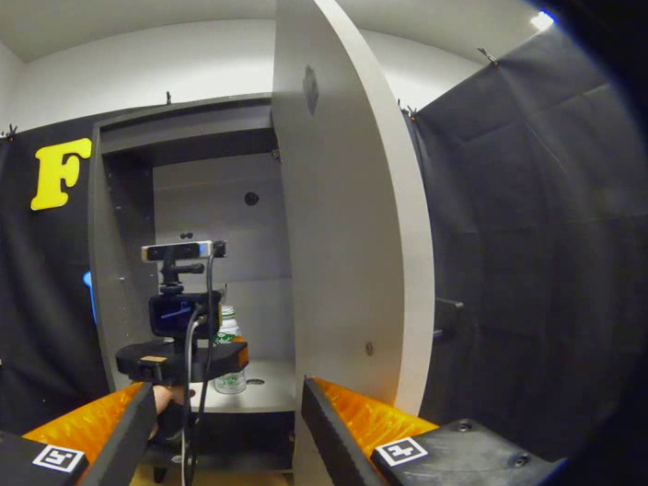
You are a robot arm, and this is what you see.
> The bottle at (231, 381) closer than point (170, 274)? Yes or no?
No.
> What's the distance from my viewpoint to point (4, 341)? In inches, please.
19 in.
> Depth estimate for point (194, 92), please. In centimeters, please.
93 cm.
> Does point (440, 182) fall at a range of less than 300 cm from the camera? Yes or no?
Yes.
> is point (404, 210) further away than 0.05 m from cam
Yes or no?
Yes.
